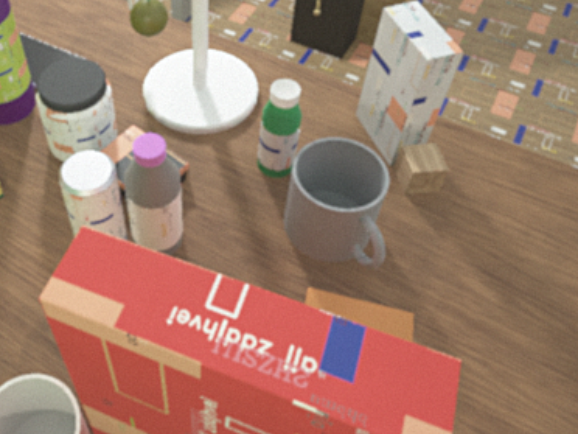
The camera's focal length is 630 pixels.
farther one between the block located at (420, 168) and the spot at pixel (454, 17): spot at pixel (454, 17)
farther one between the box located at (406, 78) and the spot at pixel (367, 2): spot at pixel (367, 2)
farther one between the spot at pixel (261, 428) and the spot at pixel (173, 215): spot at pixel (173, 215)
farther one between the spot at pixel (358, 377) and the spot at pixel (69, 175): spot at pixel (69, 175)
